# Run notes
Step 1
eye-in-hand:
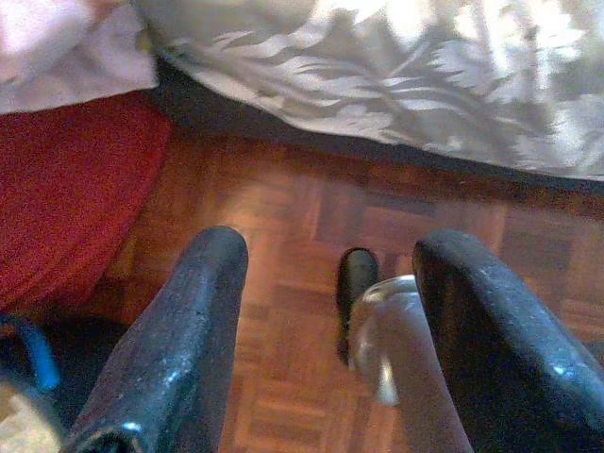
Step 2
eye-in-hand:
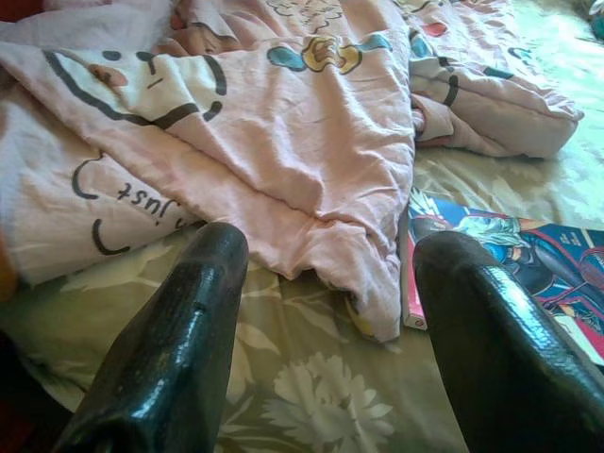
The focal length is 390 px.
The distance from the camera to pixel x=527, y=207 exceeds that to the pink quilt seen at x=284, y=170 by 112 millimetres.
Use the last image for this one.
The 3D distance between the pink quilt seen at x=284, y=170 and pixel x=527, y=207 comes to 297 millimetres.
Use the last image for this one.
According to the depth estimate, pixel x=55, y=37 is 350 millimetres from the camera.
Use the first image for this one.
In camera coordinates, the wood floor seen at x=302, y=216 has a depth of 670 millimetres.
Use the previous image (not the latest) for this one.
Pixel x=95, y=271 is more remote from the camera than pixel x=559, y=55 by 305 millimetres.
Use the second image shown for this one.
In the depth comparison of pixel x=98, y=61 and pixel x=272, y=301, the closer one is pixel x=272, y=301.
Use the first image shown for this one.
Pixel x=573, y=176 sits 441 millimetres from the camera.
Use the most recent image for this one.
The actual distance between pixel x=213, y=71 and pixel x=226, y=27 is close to 197 millimetres.
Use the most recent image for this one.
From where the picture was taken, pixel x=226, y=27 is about 536 millimetres away.
